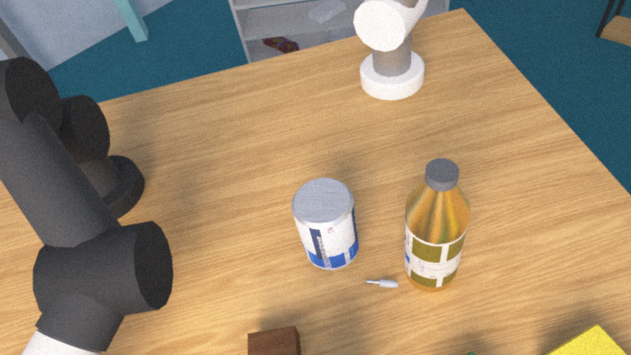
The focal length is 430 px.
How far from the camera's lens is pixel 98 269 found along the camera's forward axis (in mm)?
411

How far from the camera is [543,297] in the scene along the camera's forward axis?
50.8cm

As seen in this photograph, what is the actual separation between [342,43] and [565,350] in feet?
2.173

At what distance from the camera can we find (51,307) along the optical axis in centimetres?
41.1

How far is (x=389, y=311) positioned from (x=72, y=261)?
13.79 inches

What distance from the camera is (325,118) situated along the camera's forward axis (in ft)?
2.464

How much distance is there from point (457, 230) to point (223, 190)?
385mm

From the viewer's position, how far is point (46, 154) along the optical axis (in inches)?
17.99

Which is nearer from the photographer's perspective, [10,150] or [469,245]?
[10,150]

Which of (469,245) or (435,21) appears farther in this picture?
(435,21)

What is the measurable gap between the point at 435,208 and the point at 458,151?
277 mm

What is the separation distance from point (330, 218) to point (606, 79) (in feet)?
5.734

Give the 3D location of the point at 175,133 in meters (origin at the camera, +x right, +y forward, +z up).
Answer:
(-0.254, 0.785, 0.080)

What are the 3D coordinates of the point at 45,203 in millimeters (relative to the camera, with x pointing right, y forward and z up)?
(-272, 435, -26)

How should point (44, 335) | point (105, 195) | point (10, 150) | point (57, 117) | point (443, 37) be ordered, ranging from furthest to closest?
point (443, 37) → point (105, 195) → point (57, 117) → point (10, 150) → point (44, 335)

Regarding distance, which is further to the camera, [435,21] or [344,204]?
[435,21]

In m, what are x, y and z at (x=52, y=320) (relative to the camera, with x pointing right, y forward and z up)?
(-0.245, 0.403, -0.134)

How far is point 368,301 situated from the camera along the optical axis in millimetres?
535

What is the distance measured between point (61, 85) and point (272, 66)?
1.900 m

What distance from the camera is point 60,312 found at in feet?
1.328

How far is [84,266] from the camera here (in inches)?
16.25

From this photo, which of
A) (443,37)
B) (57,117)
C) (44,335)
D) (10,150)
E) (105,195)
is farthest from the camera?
(443,37)

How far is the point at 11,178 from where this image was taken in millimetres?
444
